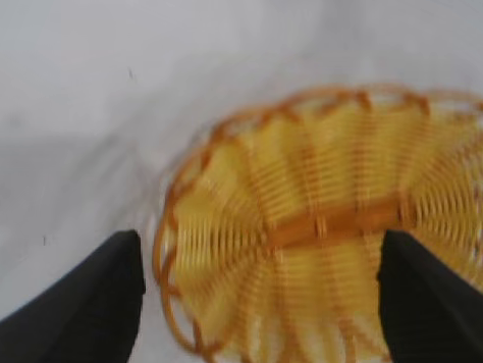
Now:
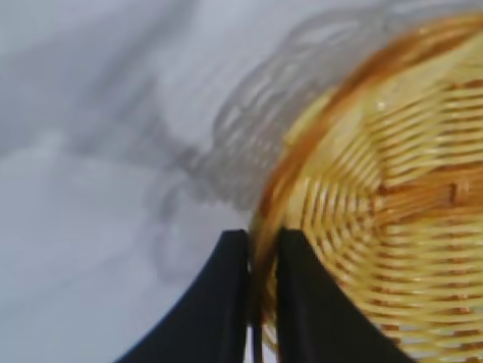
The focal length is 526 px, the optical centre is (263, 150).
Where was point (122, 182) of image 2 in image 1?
hidden
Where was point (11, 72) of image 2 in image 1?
[49, 188]
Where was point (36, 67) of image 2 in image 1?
[64, 184]
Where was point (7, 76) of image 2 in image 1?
[46, 190]
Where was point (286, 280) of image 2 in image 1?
on the gripper
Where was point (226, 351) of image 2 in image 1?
on the gripper
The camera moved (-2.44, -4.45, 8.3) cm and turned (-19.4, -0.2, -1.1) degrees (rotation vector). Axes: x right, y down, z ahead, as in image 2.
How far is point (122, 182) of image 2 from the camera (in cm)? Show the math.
In image 1: hidden, so can't triangulate
Depth by eye ≈ 17.1 cm
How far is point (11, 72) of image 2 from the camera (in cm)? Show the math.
In image 1: (49, 188)
Lens distortion: small
Without the rotation = (49, 188) rotated by (19.4, 0.2, 1.1) degrees = (45, 2)
Disparity in y = 2 − 72 = -70 px
Pixels from centre = 2 − 150 = -148 px
Depth = (focal length × move down − pixels from centre × move ahead) ÷ disparity = (526 × (-4.45) − (-148) × 8.3) ÷ (-70) = (-2340.7 − (-1228.4)) ÷ (-70) = -1112.3 ÷ (-70) = 15.9 cm
